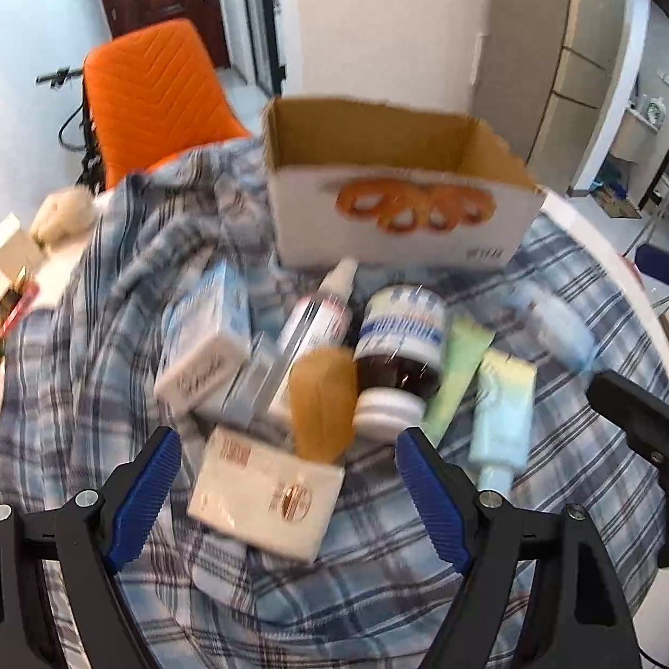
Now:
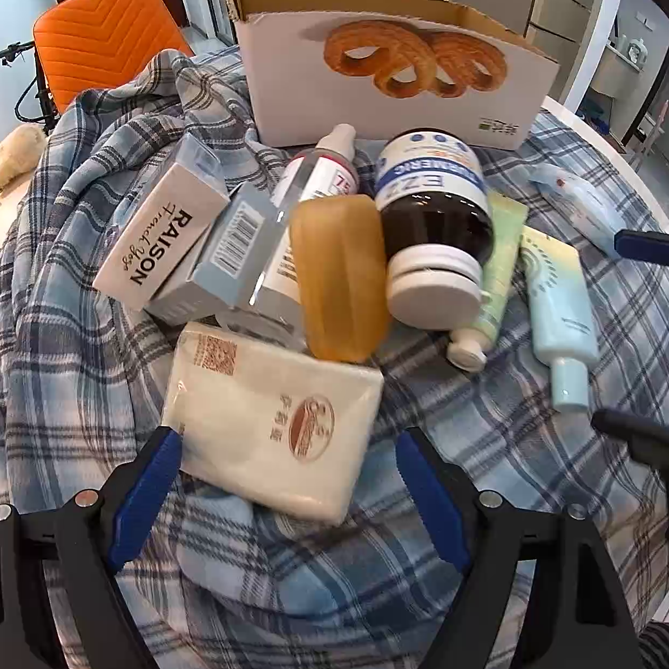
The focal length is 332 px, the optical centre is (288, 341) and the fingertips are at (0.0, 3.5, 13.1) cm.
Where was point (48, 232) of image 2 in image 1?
[104, 318]
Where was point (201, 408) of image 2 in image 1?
[222, 485]
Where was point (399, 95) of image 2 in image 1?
[397, 234]
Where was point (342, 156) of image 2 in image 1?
[340, 298]
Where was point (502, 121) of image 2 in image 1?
[488, 249]
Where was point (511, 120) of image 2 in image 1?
[496, 246]
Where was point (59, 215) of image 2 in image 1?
[113, 304]
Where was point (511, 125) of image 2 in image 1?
[497, 250]
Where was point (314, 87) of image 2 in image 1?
[327, 227]
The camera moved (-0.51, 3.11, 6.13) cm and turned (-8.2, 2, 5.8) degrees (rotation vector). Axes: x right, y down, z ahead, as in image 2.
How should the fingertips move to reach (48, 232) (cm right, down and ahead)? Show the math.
In image 1: (104, 318)
Lens distortion: too large to triangulate
Depth by eye ≈ 15.3 cm
Right of the camera ≈ -14.5 cm
Down from the camera ≈ -6.6 cm
Offset = (right, down, depth) - fingertips = (-14.5, -6.6, 15.3) - (0.0, 3.5, 13.1) = (-14.5, -10.1, 2.2) cm
Would closing now pinch that exact spot? no
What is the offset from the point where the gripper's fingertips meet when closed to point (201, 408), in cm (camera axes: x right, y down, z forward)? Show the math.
In image 1: (222, 485)
Lens distortion: too large to triangulate
Depth by eye ≈ 10.7 cm
Right of the camera = (x - centre x) * depth / focal length = (201 - 288) * 10.7 / 332 = -2.8 cm
Down from the camera = (y - centre y) * depth / focal length = (408 - 341) * 10.7 / 332 = 2.2 cm
Offset = (right, down, depth) - fingertips = (-2.8, 2.2, 10.7) - (0.0, 3.5, 13.1) = (-2.8, -1.3, -2.4) cm
Would closing now pinch that exact spot? maybe
